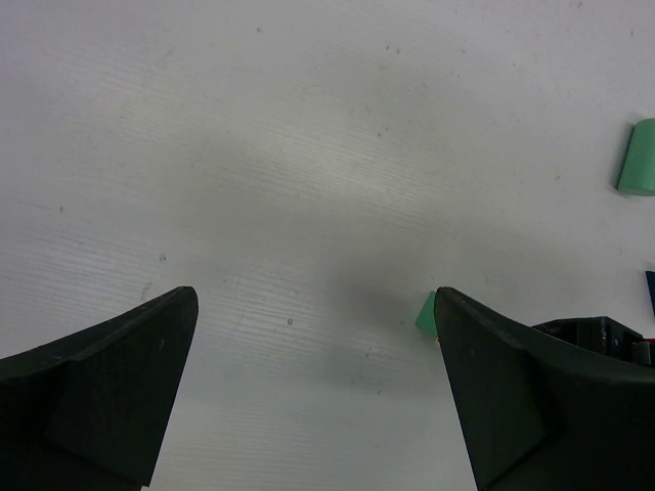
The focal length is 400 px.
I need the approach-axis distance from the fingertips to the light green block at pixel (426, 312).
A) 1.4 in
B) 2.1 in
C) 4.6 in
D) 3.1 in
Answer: D
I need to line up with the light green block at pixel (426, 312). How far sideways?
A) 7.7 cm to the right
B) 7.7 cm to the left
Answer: A
